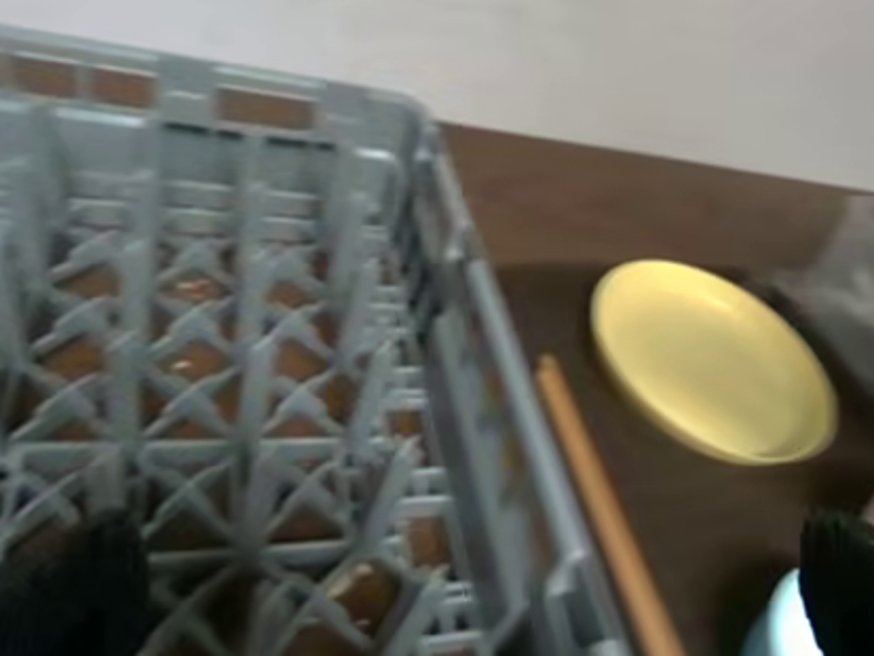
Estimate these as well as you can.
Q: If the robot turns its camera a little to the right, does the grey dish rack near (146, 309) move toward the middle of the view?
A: No
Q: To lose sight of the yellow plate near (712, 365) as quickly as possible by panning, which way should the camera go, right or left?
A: Left
